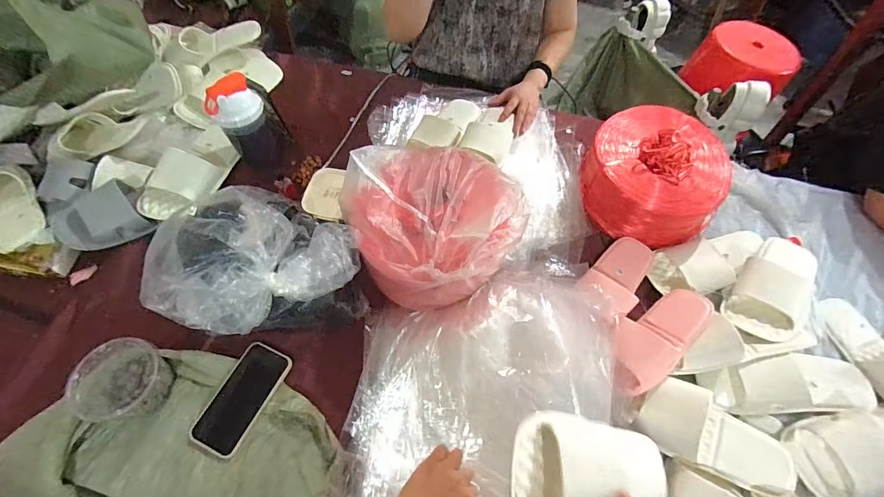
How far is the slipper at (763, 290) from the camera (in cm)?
70.2
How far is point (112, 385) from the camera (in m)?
0.57
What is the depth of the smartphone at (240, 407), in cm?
62.1
